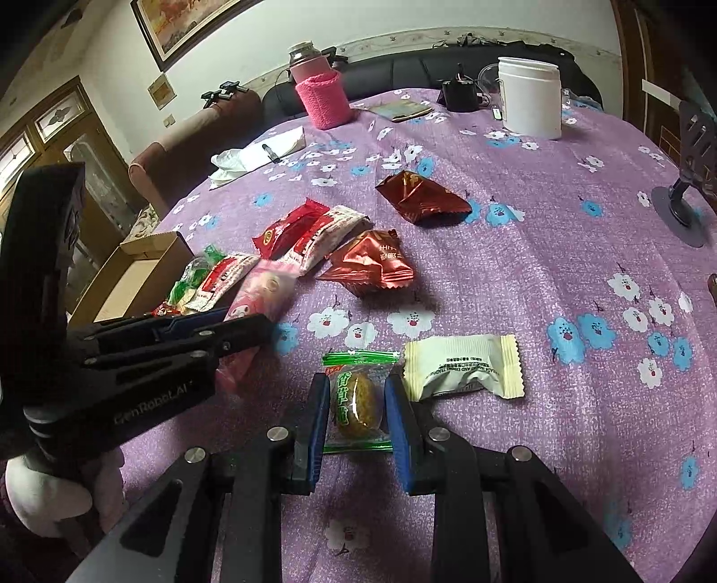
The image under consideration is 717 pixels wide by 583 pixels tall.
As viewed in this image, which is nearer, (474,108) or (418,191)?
(418,191)

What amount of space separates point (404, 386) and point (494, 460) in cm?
5.6

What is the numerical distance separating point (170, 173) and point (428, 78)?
4.323 feet

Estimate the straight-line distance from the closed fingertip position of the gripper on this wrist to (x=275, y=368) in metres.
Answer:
0.055

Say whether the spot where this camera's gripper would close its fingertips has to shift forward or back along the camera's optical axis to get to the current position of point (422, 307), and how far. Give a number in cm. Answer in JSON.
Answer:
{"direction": "forward", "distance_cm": 2.3}

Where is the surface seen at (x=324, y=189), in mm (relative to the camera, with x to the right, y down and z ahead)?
(-30, -119, 255)

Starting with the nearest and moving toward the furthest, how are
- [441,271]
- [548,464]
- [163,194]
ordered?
1. [548,464]
2. [441,271]
3. [163,194]

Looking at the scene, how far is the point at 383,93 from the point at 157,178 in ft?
3.712

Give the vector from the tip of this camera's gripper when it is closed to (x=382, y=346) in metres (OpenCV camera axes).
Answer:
(0.014, -0.017, 0.016)

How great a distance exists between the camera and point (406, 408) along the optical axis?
94 mm

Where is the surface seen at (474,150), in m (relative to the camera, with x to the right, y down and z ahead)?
(0.130, -0.174, 0.242)

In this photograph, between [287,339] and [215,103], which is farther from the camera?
[215,103]

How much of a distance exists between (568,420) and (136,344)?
0.760 ft

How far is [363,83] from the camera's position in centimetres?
101.9

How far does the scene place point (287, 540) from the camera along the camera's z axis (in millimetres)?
94

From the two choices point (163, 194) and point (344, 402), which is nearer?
point (344, 402)

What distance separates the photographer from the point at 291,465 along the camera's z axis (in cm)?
7.1

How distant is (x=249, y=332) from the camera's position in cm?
14.6

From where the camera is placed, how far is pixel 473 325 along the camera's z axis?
0.135 meters

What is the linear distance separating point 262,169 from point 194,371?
0.399 m

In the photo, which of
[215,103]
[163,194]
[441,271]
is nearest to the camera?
[441,271]

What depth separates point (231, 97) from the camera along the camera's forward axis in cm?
120.0

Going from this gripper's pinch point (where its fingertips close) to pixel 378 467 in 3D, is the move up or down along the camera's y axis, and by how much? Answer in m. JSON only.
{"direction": "down", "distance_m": 0.034}

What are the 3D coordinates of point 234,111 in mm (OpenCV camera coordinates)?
(-729, -1201, 1235)

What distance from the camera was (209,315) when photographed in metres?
0.157

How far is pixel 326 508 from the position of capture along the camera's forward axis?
10.1 centimetres

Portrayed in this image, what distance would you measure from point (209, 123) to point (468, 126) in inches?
58.53
